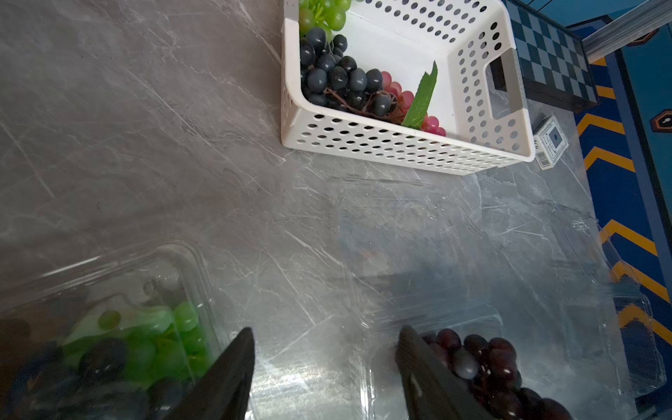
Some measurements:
Left or right: which direction should I push the container at pixel (134, 295) to close its gap with the photo's centre line? -> Right.
If the gripper must move toward the green leaf at pixel (416, 114), should it shift right or left in the camera image? -> Right.
